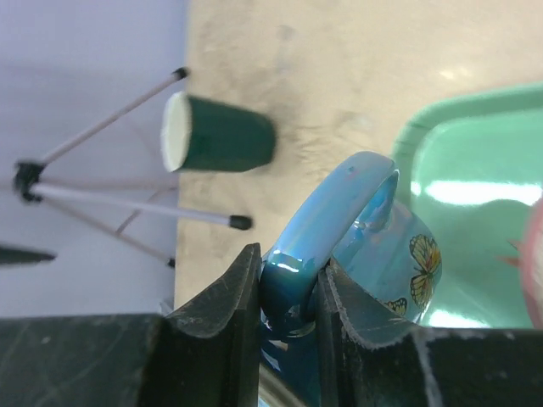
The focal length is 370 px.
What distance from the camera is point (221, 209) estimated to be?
1.858 ft

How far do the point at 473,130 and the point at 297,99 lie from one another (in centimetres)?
21.0

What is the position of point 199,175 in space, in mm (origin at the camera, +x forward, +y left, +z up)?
(647, 123, 47)

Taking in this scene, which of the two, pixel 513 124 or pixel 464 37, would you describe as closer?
pixel 513 124

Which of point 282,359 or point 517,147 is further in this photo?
point 517,147

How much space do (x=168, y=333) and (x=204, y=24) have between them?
69.0 cm

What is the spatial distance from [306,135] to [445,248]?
19.3 cm

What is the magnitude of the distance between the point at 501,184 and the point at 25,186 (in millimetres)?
564

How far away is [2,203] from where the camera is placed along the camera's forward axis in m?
0.641

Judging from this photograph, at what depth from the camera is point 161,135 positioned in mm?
763

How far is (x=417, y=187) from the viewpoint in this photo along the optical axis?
0.871ft

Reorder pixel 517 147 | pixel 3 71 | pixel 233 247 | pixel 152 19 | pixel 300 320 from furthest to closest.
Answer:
pixel 152 19
pixel 3 71
pixel 233 247
pixel 517 147
pixel 300 320

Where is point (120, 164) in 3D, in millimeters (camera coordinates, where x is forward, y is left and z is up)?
(731, 292, 76)

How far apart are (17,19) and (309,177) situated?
0.584 m

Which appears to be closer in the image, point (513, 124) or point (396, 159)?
point (513, 124)

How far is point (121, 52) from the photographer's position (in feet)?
2.335

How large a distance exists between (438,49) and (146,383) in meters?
0.288

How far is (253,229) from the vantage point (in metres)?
0.481

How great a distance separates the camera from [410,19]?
277 mm

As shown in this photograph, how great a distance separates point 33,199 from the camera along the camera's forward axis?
0.540 m

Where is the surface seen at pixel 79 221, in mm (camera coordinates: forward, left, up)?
(705, 357, -34)

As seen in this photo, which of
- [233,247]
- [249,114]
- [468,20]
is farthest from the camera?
[233,247]

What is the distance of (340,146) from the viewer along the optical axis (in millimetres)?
342
